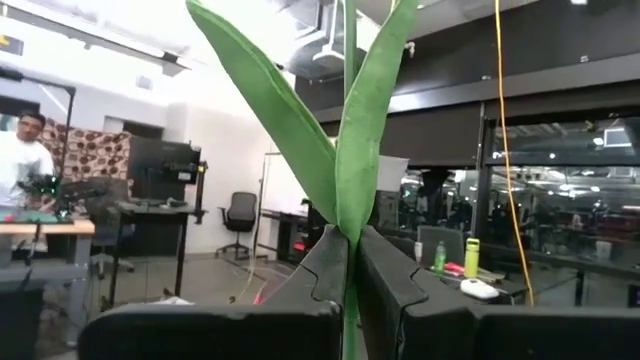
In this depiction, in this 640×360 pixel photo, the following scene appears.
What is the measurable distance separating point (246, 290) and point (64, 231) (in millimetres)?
2092

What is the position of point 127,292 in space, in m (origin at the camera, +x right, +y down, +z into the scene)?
(-1.893, 1.059, 3.107)

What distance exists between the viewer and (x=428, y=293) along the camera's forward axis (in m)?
0.06

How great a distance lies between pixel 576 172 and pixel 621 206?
42.2cm

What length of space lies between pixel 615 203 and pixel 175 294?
4064 mm

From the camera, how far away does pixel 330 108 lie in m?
4.54

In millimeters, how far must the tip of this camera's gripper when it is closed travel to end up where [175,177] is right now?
2926

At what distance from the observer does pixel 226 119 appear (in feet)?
16.66

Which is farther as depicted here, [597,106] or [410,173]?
[410,173]

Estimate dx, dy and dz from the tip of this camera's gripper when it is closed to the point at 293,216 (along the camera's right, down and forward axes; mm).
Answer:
(-452, 480, 4748)

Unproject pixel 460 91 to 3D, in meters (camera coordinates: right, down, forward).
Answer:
(1.390, -0.927, 3.260)

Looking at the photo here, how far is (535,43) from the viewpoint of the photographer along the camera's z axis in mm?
2817

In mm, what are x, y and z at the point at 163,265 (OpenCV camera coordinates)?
(-1959, 1012, 3955)

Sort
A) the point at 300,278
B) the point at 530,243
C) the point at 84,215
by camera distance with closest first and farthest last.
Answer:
1. the point at 300,278
2. the point at 84,215
3. the point at 530,243

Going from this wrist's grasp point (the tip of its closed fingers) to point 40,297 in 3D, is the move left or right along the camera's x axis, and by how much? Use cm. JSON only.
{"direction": "left", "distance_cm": 180.3}

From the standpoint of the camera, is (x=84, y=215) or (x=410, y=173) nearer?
(x=84, y=215)

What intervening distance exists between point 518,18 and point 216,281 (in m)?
4.28

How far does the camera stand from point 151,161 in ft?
8.86

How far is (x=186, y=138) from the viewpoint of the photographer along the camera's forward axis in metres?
4.80

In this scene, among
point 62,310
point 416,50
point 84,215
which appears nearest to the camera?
point 62,310

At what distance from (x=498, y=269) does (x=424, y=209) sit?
0.95m

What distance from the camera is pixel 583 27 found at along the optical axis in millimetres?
2582

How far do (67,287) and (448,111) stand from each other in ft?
12.15

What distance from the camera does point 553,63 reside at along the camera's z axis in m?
2.71

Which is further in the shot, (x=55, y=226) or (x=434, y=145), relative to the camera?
(x=434, y=145)

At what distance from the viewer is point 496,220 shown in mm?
3276

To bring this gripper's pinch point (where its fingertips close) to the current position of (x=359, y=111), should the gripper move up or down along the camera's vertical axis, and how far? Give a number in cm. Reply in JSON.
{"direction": "up", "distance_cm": 4.0}
